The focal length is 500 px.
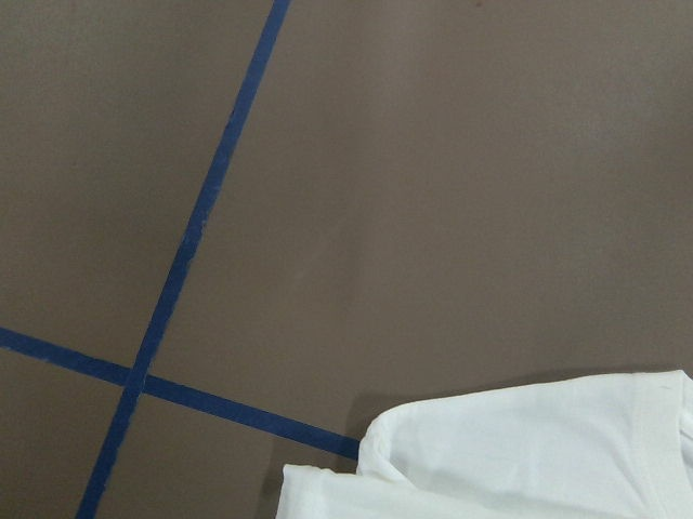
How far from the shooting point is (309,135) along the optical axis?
300mm

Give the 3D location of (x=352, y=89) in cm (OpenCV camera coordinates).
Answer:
(0.3, -10.6, 30.7)

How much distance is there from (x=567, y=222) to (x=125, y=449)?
10.87 inches

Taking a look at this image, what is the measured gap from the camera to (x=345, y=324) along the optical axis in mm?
279

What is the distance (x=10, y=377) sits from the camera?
10.56 inches

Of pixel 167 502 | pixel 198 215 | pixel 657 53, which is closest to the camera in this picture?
pixel 167 502

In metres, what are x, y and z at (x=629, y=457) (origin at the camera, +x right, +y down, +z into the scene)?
(0.148, 0.102, 0.262)

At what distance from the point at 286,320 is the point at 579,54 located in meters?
0.247

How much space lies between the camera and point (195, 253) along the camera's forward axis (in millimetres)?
284

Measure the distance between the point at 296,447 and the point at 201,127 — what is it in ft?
0.625

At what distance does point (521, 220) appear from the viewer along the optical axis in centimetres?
29.4

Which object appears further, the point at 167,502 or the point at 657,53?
the point at 657,53

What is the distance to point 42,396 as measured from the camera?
267mm

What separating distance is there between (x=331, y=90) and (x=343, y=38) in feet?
0.119

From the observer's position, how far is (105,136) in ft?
0.971

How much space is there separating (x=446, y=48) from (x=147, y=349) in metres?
0.252

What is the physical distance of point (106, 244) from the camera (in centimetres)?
28.4

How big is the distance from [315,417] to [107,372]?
4.50 inches

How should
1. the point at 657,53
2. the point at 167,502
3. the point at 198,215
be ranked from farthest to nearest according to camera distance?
the point at 657,53 → the point at 198,215 → the point at 167,502

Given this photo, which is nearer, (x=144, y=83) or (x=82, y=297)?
(x=82, y=297)

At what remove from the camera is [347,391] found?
0.893 ft

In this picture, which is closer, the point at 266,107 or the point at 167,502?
the point at 167,502

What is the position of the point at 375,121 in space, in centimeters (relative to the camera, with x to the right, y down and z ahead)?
(1.7, -8.5, 30.3)
